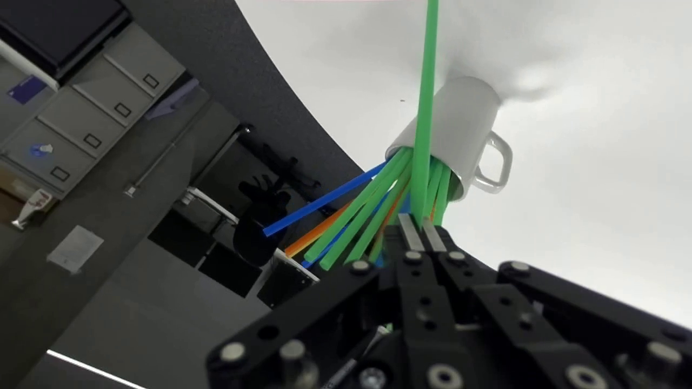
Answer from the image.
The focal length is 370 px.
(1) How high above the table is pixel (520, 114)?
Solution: around 0.0 centimeters
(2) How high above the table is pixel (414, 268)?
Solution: around 24.7 centimeters
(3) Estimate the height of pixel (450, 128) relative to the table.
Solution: around 7.3 centimeters
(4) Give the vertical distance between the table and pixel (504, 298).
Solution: around 24.6 centimeters
